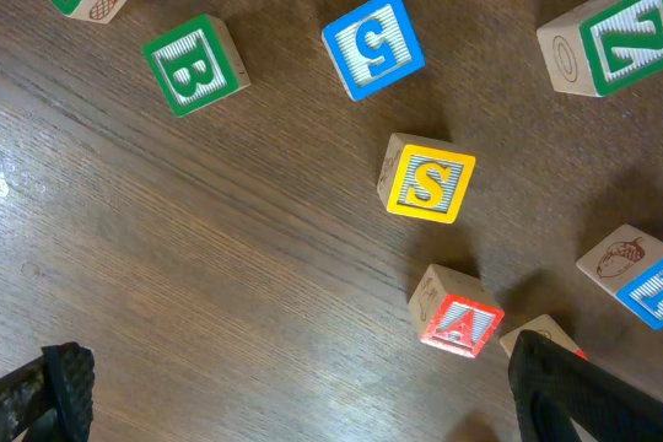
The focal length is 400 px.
| lateral and vertical gripper move to the yellow-faced block | 5.7 centimetres right, then 1.8 centimetres up |
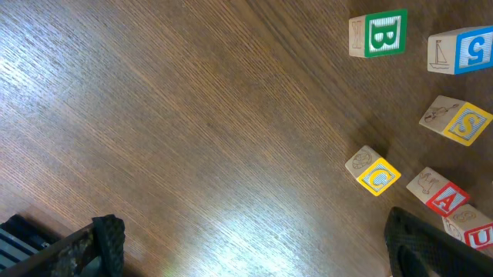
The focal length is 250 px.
| lateral and vertical gripper move to the small block at pixel (459, 47) | 15.8 centimetres right, then 5.2 centimetres up |
